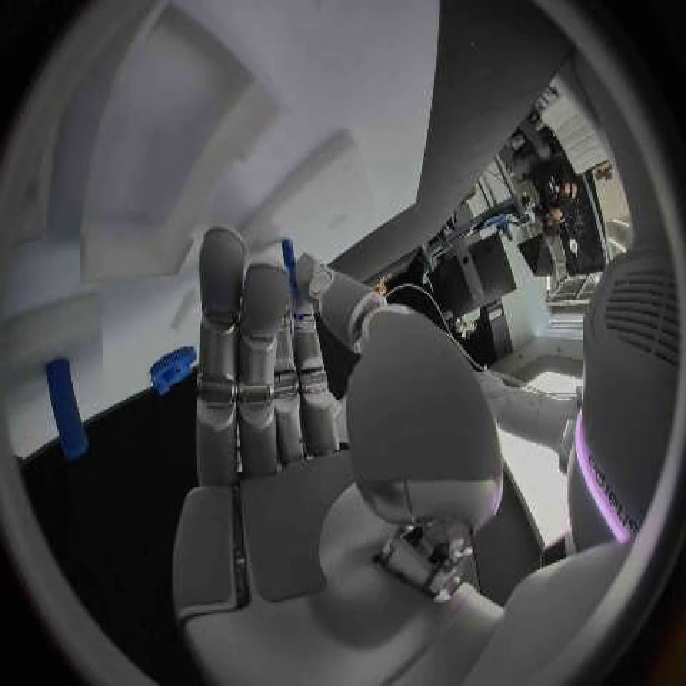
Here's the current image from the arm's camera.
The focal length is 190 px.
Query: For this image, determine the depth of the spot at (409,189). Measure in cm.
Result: 15.7
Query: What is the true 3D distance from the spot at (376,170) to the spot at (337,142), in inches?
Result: 1.8
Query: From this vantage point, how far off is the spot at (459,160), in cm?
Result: 14.2
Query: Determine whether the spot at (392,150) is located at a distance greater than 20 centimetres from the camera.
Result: No
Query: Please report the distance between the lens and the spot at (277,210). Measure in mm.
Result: 94
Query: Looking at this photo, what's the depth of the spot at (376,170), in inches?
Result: 4.3
